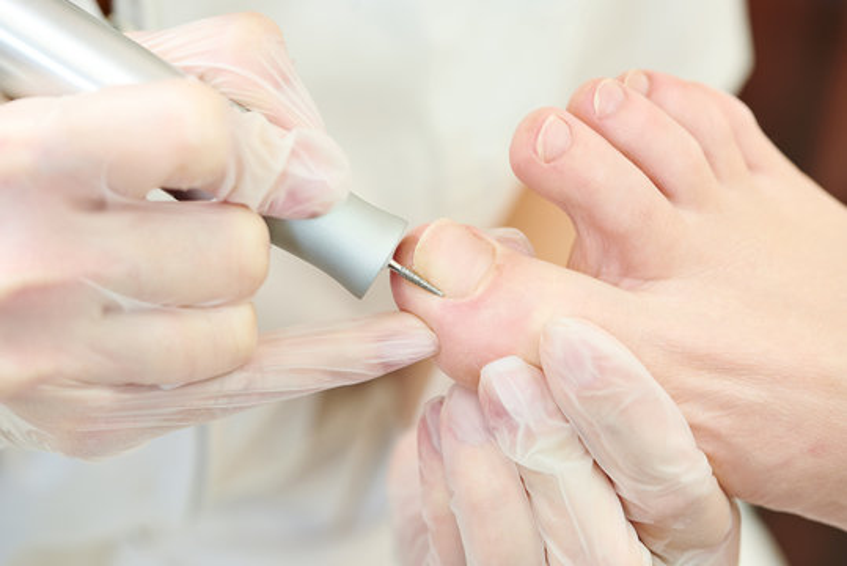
**Question:** Grasp planning: width of the metal drill bit, in cm?
**Answer:** 0.2 cm

**Question:** distance from camera to the metal drill bit?
[A] 41.9 cm [B] 101.9 cm [C] 26.9 cm [D] 65.4 cm
**Answer:** C

